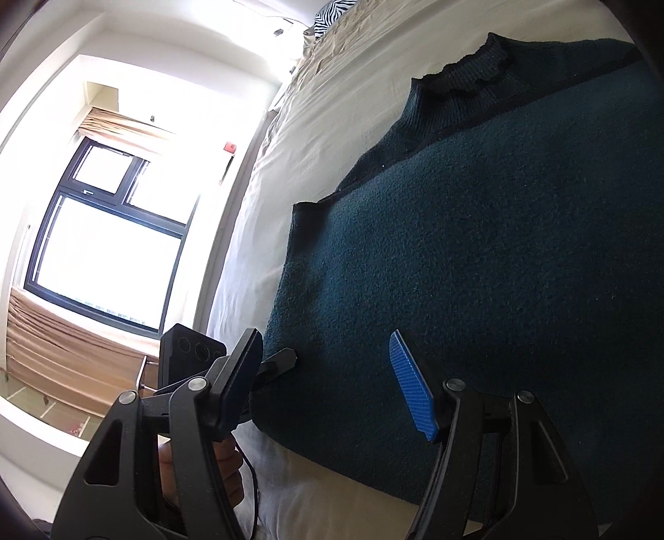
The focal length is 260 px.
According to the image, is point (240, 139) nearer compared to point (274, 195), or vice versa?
point (274, 195)

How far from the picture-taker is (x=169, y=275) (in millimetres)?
2163

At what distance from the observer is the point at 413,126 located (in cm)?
19.9

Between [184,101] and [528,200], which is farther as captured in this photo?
[184,101]

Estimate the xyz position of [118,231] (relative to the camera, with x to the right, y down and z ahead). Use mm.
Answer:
(-2049, -355, 1903)

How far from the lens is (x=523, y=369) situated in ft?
0.288

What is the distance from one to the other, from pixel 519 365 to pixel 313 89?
2.388ft

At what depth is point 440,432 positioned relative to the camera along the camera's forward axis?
0.059m

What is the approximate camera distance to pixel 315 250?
273 millimetres

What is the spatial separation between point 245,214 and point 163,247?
2025 mm

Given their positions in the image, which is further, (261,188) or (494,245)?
(261,188)

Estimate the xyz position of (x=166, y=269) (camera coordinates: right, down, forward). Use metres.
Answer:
(-1.563, 0.020, 2.152)

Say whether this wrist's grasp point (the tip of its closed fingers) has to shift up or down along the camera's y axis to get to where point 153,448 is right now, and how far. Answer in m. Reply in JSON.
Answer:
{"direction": "down", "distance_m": 0.020}

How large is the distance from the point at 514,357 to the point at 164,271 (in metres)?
2.643

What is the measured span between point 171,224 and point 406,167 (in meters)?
2.616

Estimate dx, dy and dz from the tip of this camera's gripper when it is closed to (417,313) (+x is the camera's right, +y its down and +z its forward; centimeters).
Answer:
(5.5, -0.8, 2.2)

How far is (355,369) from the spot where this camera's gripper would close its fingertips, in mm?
65

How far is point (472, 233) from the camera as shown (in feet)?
0.435

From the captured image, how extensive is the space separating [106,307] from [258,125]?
209.2 centimetres

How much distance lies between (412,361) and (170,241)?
2659 millimetres

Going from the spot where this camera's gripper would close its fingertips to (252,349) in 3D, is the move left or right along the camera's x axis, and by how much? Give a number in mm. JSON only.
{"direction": "left", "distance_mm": 32}

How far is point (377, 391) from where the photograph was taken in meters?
0.157

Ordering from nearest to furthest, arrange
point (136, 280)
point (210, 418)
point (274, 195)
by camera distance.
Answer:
1. point (210, 418)
2. point (274, 195)
3. point (136, 280)

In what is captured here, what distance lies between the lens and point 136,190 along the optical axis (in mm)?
2015

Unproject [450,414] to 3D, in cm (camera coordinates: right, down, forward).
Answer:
(3.8, 4.5, 6.3)

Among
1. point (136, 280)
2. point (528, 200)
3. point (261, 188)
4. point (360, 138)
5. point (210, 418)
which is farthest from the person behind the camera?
point (136, 280)

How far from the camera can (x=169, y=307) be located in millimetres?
2005
